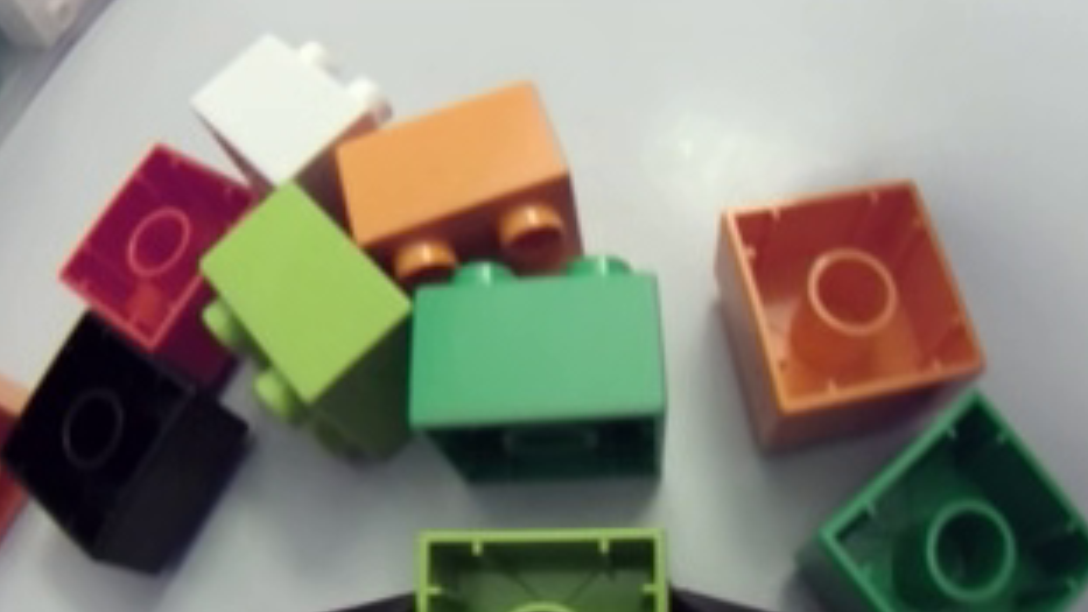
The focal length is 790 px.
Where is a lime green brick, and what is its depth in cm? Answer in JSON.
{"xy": [313, 316], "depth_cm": 10.4}
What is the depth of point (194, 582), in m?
0.126
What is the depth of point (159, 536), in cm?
11.7
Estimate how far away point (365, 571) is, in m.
0.123
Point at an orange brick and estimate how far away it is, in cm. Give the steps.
Position in the image: (453, 176)
Opposite edges: (357, 236), (563, 168)
Size in the image = √((563 − 357)² + (236 − 168)²) = 217 px
Actual size ≈ 3.0 cm
Distance = focal length × actual size / size in the image = 790 × 3.0 / 217 = 10.9 cm
